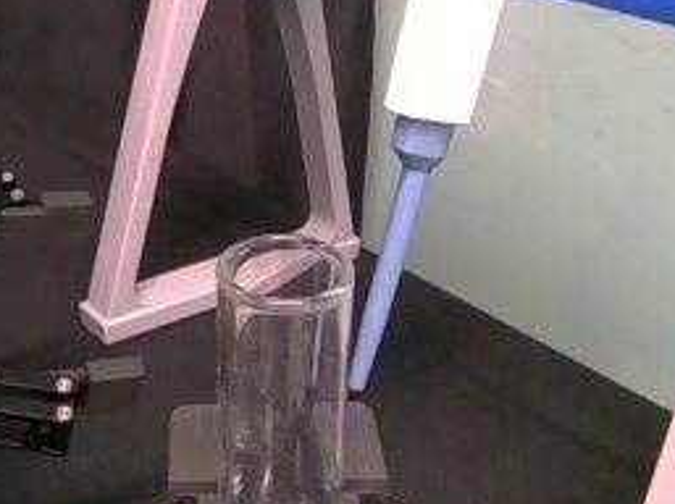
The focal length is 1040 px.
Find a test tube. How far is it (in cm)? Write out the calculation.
Location: (284, 284)
Edges: (224, 443), (342, 443)
Size in the image = 342 − 224 = 118 px
Real size ≈ 1.6 cm
Distance = focal length × real size ÷ size in the image = 1040 × 1.6 ÷ 118 = 14.1 cm
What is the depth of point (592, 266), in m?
0.828
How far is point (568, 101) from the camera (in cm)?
80.5
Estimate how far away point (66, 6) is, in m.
0.809
